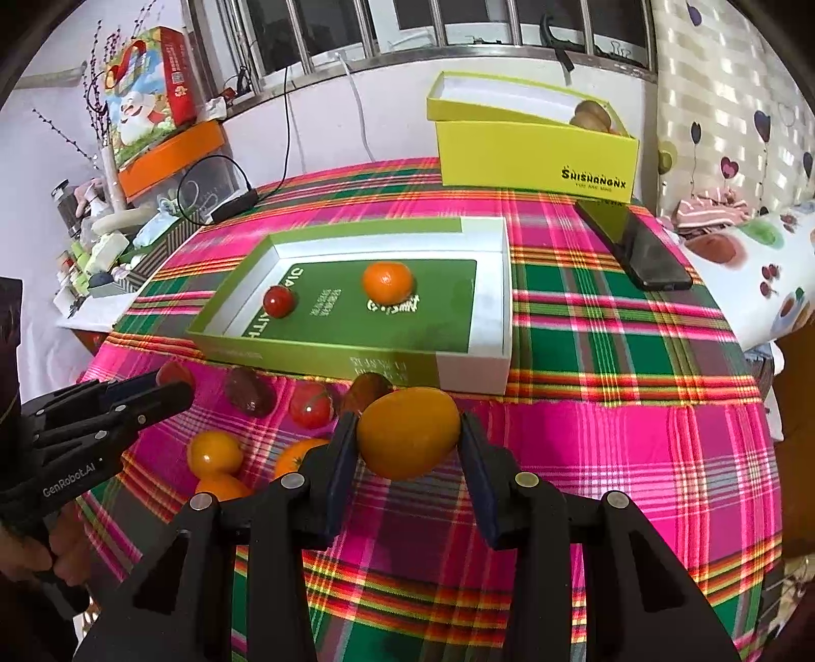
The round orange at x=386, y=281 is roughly 3.8 centimetres across.
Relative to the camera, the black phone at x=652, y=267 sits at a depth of 21.5 centimetres.
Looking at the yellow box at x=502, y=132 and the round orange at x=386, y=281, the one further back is the yellow box.
